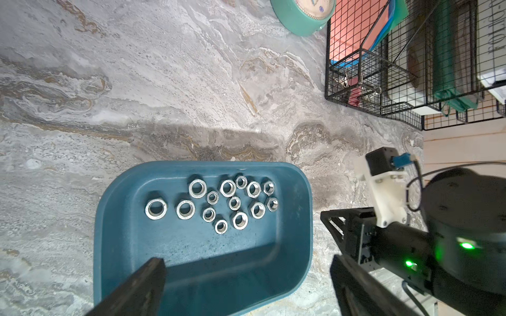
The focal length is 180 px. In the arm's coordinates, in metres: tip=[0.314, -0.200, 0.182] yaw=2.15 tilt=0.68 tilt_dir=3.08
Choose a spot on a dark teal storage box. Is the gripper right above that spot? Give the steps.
Dark teal storage box: at (230, 272)
Going straight down, the gripper lands at: (195, 208)
Error right in the picture ~ 0.049 m
Error up in the picture ~ -0.089 m
Picture right, in the arm's axes = (cos(yaw), sin(yaw)) = (cos(2.15), sin(2.15)) = (-0.547, 0.837)
Picture up, in the arm's axes = (-sin(yaw), cos(yaw)) = (-0.837, -0.547)
Move = error right * picture right + error up * picture up = 0.049 * (-0.547, 0.837) + (-0.089) * (-0.837, -0.547) = (0.048, 0.090) m
New position = tip + move = (0.314, -0.200) + (0.048, 0.090) = (0.362, -0.110) m
Distance to move = sqrt(0.048**2 + 0.090**2) = 0.102 m
Lined up (within 0.02 m)? 0.102 >= 0.02, so no
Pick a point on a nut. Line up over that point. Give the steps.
Nut: at (153, 215)
Going straight down, the gripper lands at: (195, 208)
Error right in the picture ~ -0.051 m
Error up in the picture ~ -0.003 m
Picture right, in the arm's axes = (cos(yaw), sin(yaw)) = (cos(2.15), sin(2.15)) = (-0.547, 0.837)
Picture up, in the arm's axes = (-sin(yaw), cos(yaw)) = (-0.837, -0.547)
Move = error right * picture right + error up * picture up = -0.051 * (-0.547, 0.837) + (-0.003) * (-0.837, -0.547) = (0.030, -0.041) m
New position = tip + move = (0.314, -0.200) + (0.030, -0.041) = (0.344, -0.241) m
Distance to move = sqrt(0.030**2 + (-0.041)**2) = 0.051 m
Lined up before the move (within 0.02 m)? 0.051 >= 0.02, so no
